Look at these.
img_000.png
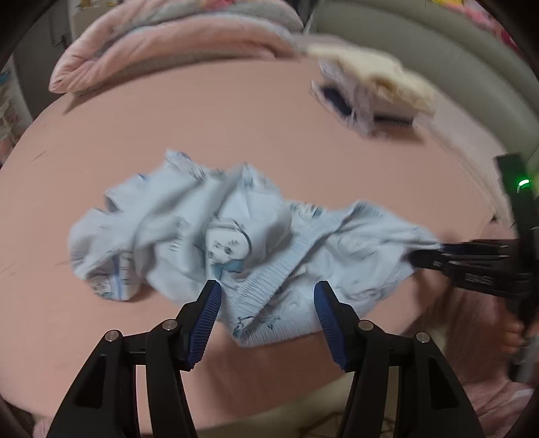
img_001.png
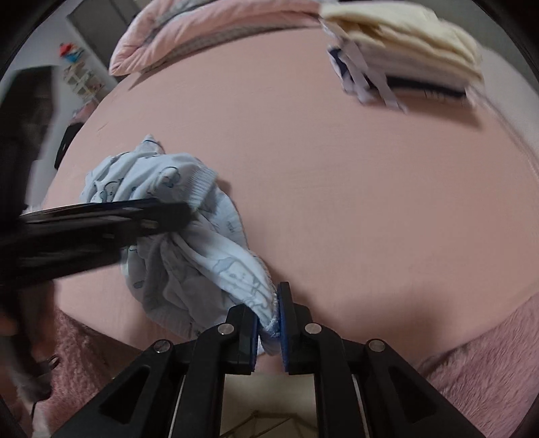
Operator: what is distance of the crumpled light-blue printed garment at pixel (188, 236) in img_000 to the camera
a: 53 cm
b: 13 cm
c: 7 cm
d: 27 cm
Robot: b
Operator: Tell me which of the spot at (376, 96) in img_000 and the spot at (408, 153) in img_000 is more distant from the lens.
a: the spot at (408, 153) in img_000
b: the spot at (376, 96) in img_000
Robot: a
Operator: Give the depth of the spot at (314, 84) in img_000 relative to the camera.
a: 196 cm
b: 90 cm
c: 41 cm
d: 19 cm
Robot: c
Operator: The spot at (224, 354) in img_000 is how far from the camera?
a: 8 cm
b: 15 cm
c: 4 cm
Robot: b
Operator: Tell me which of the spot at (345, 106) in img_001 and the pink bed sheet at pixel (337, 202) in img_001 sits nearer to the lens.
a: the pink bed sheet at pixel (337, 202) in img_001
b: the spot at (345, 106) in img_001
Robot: a
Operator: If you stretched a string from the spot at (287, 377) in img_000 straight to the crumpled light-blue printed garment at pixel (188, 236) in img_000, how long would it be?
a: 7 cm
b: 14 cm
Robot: b
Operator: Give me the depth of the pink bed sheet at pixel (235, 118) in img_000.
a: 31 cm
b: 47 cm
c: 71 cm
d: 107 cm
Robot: a
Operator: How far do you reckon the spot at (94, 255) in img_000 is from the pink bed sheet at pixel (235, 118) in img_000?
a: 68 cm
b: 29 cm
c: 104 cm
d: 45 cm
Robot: b
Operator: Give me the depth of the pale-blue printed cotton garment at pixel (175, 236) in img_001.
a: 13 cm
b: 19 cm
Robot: a
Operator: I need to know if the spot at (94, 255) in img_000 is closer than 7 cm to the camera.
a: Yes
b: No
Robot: b
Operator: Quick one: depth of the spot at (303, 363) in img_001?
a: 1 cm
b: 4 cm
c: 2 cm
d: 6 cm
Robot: d
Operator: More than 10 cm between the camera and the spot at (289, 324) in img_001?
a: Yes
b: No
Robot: b
